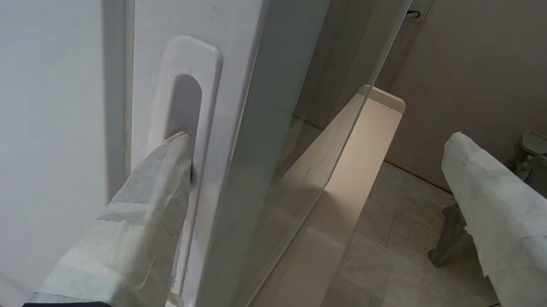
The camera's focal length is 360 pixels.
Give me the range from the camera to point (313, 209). around 52.3 cm
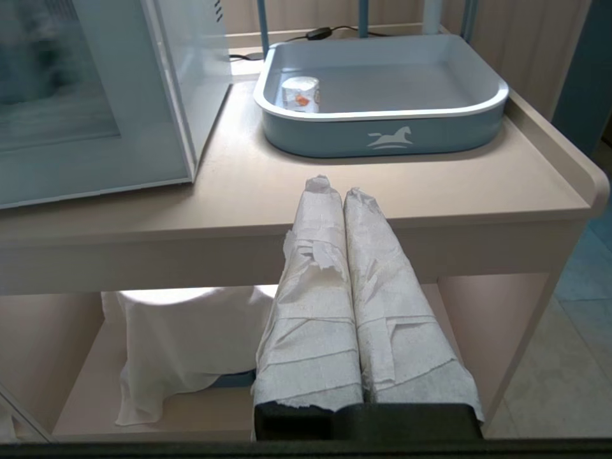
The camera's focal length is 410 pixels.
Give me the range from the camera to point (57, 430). around 78.6 cm
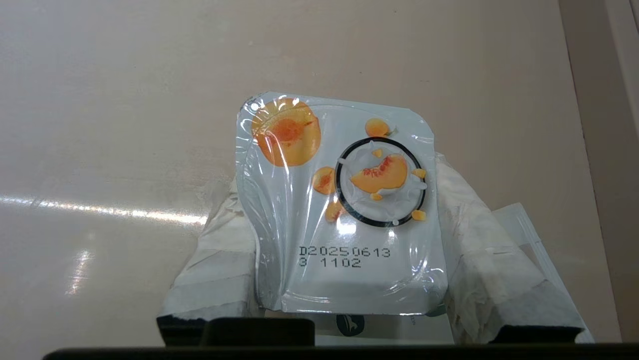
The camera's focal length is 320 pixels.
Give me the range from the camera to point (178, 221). around 15.3 cm
